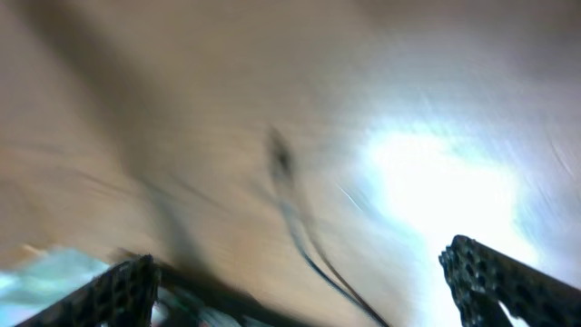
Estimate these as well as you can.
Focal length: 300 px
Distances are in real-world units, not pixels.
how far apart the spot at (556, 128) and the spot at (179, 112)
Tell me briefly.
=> They're about 279mm apart.
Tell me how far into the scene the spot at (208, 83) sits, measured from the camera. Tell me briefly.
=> 250mm.
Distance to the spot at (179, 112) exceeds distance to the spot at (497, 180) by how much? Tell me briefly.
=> That's about 126mm.
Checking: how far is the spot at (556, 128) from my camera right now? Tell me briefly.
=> About 139mm from the camera.
